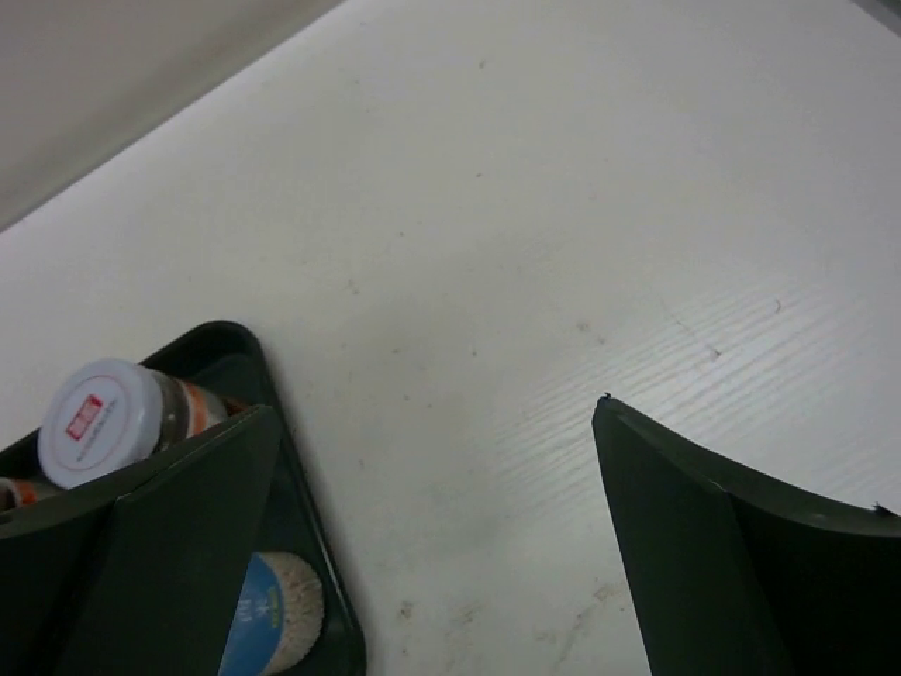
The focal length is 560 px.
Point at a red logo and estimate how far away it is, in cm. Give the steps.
Pixel: (92, 404)
Endpoints: (71, 437), (97, 397)
Size in pixels = √((97 − 71)² + (437 − 397)²) = 48 px
Actual size ≈ 2.1 cm
Distance = focal length × actual size ÷ size in pixels = 560 × 2.1 ÷ 48 = 24.5 cm
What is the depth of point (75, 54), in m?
0.41
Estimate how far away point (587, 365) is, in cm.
28.9
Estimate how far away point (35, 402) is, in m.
0.40
